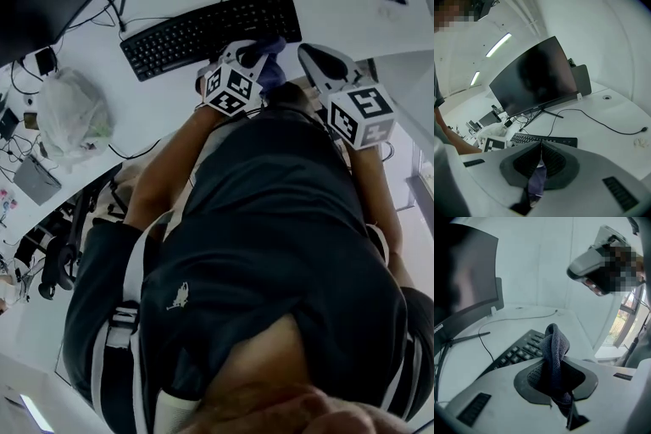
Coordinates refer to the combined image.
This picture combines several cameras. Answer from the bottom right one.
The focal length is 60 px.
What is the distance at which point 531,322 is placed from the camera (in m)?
0.326

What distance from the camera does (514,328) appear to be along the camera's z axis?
0.910 feet

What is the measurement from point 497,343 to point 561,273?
0.657 metres

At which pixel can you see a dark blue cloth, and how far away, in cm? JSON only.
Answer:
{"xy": [556, 348], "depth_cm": 8.9}

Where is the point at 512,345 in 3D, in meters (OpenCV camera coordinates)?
(-0.084, 0.055, 0.170)

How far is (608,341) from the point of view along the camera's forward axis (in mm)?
976

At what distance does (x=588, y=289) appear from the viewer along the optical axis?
1.448ft

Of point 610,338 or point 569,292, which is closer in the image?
point 569,292

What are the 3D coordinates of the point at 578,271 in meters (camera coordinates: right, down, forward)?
(0.050, -0.082, 0.067)

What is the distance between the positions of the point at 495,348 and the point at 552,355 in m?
0.192

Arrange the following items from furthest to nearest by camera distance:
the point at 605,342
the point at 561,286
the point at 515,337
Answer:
1. the point at 605,342
2. the point at 561,286
3. the point at 515,337

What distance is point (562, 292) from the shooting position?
528mm

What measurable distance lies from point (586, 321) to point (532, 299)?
0.603 metres

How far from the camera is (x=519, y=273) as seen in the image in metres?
0.535

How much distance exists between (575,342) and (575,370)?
0.536 ft

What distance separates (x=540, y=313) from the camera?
17.39 inches

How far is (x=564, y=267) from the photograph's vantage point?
1.377 feet

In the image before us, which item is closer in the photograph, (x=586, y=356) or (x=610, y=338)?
(x=586, y=356)
